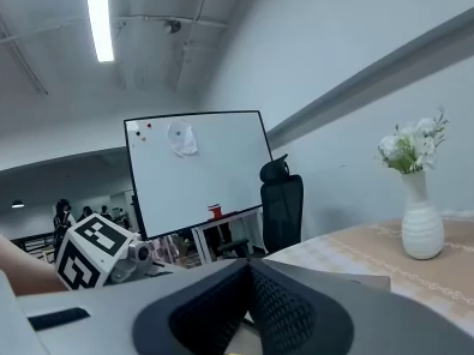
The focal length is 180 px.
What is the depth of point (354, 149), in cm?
115.4
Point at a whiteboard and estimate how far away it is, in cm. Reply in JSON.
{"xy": [177, 188], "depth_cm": 127.2}
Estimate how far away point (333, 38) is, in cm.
93.8
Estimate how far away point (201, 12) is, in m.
1.61
